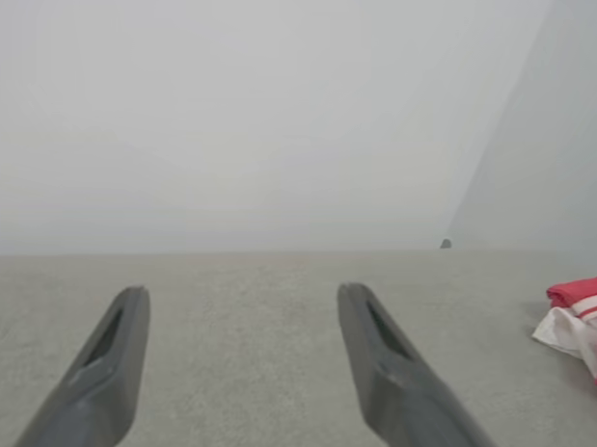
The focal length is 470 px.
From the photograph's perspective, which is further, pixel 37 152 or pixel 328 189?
pixel 328 189

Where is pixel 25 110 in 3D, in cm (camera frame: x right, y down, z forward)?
(-25.8, -10.9, 42.3)

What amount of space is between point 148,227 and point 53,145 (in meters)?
0.142

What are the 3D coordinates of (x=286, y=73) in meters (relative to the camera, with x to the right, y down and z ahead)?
(-0.013, -0.172, 0.543)

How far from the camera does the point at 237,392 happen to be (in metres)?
0.247

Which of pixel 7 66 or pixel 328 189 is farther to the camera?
pixel 328 189

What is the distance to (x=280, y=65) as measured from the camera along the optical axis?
53.3cm

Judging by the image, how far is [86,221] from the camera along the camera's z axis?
504 millimetres

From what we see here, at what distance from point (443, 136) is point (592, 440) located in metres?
0.512

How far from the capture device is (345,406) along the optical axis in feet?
0.831

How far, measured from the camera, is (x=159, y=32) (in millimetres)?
451

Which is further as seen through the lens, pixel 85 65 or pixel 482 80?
pixel 482 80

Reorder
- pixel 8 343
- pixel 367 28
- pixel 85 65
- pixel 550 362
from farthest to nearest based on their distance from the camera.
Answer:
pixel 367 28, pixel 85 65, pixel 550 362, pixel 8 343

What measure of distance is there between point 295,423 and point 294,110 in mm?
410

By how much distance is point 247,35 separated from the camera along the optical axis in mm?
496

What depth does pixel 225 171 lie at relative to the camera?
0.563 meters

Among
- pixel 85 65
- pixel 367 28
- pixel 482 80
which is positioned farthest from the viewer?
pixel 482 80

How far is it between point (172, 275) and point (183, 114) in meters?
0.233

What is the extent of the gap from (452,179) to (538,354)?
476 millimetres

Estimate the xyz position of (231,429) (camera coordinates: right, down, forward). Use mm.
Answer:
(-32, 99, 225)

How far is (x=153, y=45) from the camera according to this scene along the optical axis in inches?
17.87

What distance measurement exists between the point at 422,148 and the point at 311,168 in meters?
0.187

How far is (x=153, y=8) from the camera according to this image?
1.433 ft
